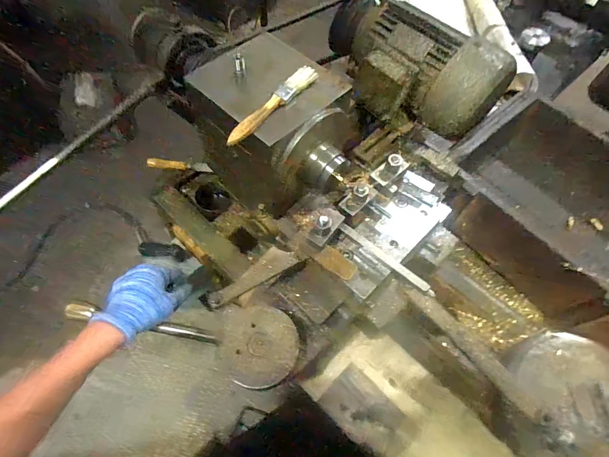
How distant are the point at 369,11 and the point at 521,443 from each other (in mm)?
736

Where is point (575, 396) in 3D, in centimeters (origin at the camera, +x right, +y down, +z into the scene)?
(33.2, 20.7, 43.9)

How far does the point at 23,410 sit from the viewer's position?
0.329 metres

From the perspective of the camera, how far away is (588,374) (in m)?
0.448

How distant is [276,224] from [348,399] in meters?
0.298

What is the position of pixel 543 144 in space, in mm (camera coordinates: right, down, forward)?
(491, -172, 742)

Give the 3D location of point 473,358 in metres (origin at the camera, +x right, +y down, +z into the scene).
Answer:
(0.213, 0.166, 0.448)

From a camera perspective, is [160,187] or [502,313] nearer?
[502,313]

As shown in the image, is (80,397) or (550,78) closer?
(550,78)

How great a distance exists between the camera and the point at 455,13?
3.236ft

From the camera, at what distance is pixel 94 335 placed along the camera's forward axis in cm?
38.3

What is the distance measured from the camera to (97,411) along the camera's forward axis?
1.157m

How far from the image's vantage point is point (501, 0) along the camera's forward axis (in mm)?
1156

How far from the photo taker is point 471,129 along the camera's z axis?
26.20 inches

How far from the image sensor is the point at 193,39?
1.915ft

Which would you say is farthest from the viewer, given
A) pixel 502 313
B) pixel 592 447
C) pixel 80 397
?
pixel 80 397

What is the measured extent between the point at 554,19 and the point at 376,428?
122.3cm

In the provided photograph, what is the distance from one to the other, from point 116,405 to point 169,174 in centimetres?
92.8

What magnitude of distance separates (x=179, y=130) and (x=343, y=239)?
47.1cm

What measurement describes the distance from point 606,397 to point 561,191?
0.448 meters

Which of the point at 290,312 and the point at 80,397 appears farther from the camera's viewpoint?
the point at 80,397

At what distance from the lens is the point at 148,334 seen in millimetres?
1250

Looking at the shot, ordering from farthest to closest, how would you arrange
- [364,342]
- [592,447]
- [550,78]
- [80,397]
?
[80,397] > [550,78] > [364,342] > [592,447]
